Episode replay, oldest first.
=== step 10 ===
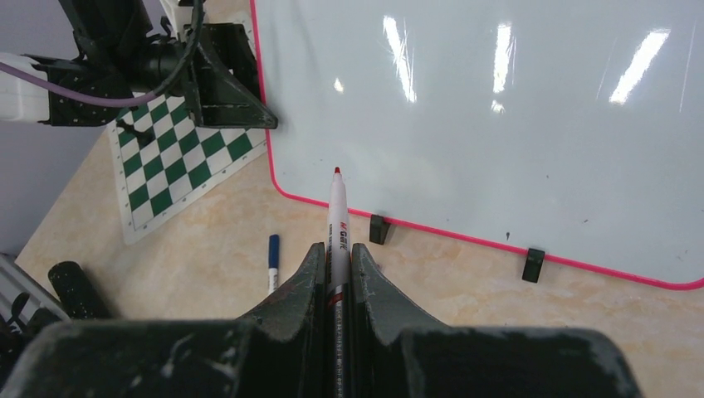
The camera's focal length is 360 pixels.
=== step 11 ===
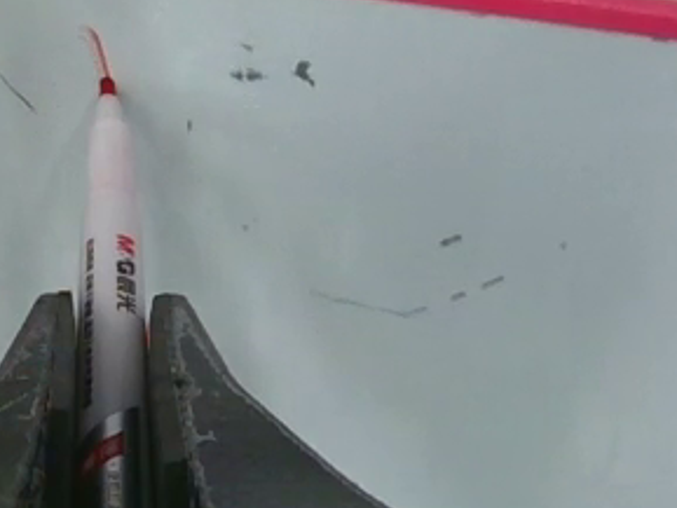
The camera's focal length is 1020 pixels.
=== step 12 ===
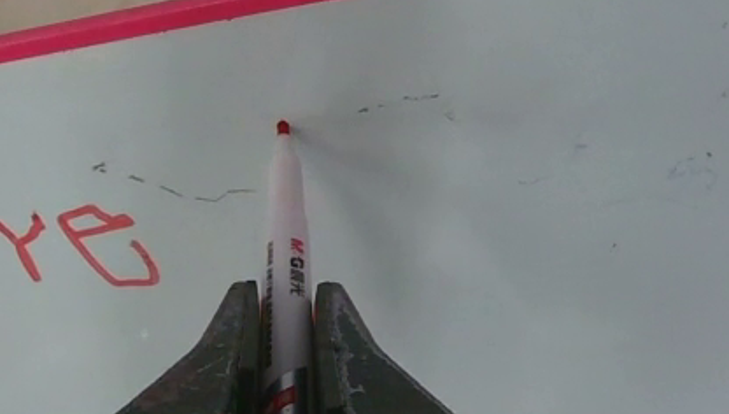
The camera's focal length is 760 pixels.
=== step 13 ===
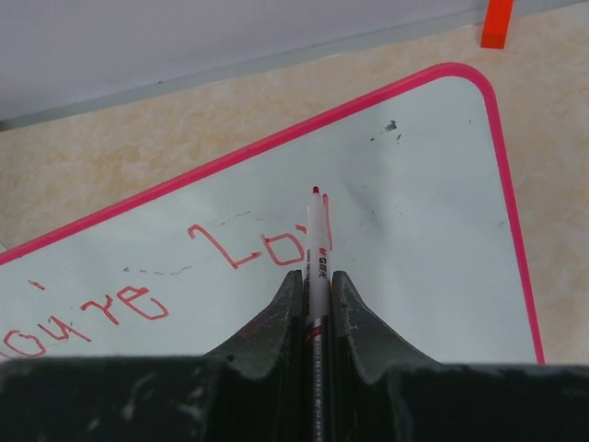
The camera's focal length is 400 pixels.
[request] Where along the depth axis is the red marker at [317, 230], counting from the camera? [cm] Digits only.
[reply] 15.8
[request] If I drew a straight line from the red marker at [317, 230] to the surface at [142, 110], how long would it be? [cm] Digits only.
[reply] 49.3
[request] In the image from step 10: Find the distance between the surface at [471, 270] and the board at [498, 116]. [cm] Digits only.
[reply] 15.3
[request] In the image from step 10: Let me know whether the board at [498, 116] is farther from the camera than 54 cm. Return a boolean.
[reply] False
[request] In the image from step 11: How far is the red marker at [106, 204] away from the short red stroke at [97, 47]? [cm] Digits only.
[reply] 4.5
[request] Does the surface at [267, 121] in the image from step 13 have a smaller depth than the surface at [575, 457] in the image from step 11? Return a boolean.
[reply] False
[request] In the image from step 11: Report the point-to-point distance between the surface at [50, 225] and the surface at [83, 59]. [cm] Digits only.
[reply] 4.0
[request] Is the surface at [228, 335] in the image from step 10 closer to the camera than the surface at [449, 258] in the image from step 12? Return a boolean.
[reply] True
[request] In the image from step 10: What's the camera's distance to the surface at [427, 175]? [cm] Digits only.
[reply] 32.9
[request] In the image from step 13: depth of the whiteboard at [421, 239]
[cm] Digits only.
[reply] 23.7
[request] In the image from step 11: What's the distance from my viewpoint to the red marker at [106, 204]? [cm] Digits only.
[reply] 14.8
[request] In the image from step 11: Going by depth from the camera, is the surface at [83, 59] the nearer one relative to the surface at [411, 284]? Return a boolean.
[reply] True
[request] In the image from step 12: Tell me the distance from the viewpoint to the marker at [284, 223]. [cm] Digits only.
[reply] 15.5
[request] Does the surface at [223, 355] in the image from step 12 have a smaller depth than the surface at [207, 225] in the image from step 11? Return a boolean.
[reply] True
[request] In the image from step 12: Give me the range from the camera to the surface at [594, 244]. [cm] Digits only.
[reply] 22.4
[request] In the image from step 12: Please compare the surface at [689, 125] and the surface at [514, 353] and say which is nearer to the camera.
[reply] surface at [689, 125]
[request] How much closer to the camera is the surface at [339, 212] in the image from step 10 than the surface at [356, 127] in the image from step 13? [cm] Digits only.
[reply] 4.5
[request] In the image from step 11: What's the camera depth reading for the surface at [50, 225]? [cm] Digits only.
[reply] 20.4
